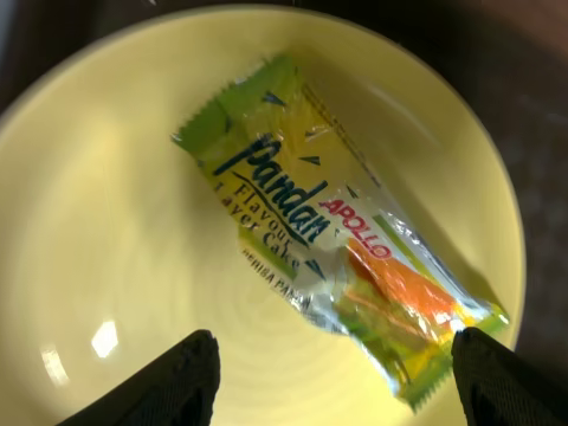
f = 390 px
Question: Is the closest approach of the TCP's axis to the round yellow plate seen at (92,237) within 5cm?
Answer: nope

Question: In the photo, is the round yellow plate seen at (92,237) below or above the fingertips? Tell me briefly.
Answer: In the photo, the round yellow plate seen at (92,237) is above the fingertips.

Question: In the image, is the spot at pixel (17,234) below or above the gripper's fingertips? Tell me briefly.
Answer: In the image, the spot at pixel (17,234) is above the gripper's fingertips.

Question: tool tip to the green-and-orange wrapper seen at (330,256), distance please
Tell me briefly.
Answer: Something like 4.4cm.

